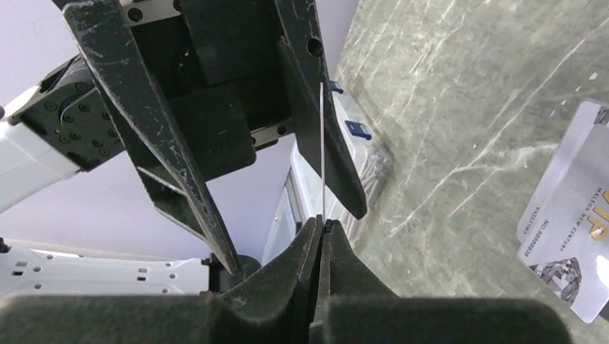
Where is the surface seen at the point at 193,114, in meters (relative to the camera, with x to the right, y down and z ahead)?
(-0.053, -0.028, 0.201)

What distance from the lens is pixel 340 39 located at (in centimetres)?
61.4

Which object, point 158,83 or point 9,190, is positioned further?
point 9,190

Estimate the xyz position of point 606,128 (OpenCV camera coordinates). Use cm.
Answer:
(14.9, -2.2, 18.7)

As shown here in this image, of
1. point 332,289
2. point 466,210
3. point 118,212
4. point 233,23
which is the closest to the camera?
point 332,289

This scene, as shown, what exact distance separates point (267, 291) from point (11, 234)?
790 mm

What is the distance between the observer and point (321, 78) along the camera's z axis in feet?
0.620

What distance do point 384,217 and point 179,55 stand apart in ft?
0.890

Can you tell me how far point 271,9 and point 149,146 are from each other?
0.084 metres

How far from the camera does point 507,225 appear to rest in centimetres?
25.0

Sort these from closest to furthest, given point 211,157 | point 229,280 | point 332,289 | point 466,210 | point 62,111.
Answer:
point 332,289 < point 211,157 < point 62,111 < point 466,210 < point 229,280

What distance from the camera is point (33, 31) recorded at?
1.810 feet

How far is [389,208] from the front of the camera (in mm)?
398

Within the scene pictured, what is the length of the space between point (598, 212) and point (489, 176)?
9.0cm

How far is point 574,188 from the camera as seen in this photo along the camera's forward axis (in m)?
0.199

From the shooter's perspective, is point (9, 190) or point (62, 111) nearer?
point (62, 111)

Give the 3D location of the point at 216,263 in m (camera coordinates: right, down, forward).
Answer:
(-0.099, 0.104, 0.471)

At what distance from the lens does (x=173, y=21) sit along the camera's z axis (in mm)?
186

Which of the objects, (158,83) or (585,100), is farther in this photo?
(585,100)

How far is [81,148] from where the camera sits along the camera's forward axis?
287mm

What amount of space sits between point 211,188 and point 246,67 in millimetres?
566

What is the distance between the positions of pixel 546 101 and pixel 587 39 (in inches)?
1.55

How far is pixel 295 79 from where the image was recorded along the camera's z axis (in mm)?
191
